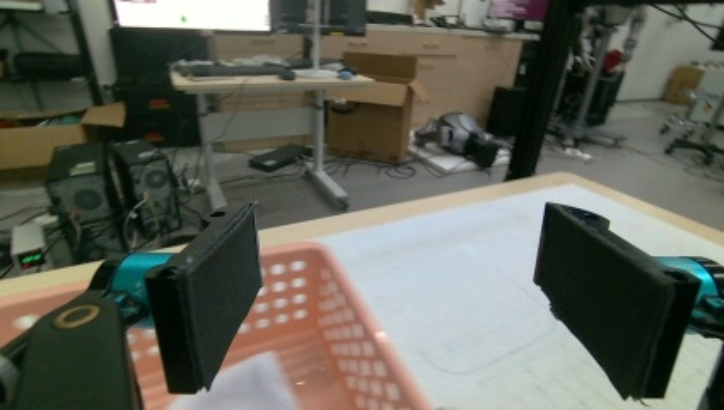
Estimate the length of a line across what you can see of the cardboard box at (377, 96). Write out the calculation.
Actual span ≈ 68.4 cm
Opposite edges: (372, 159), (381, 55)
Apparent span = √((381 - 372)² + (159 - 55)²) = 104 px
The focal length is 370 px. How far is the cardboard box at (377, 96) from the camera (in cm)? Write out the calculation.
Distance from the camera = focal length × actual span / apparent span = 370 × 68.4 / 104 = 243.3 cm
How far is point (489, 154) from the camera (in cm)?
245.0
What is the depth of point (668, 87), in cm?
440.6
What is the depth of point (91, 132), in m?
2.072
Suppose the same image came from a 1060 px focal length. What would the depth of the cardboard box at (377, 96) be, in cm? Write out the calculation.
Distance from the camera = focal length × actual span / apparent span = 1060 × 68.4 / 104 = 697.2 cm
